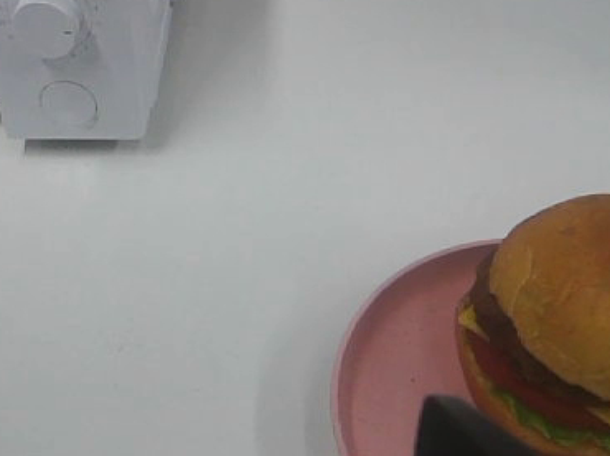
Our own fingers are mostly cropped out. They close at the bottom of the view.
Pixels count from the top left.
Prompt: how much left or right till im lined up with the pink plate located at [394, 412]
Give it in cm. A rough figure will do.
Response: 10 to the right

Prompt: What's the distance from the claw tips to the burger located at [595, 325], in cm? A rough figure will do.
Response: 25

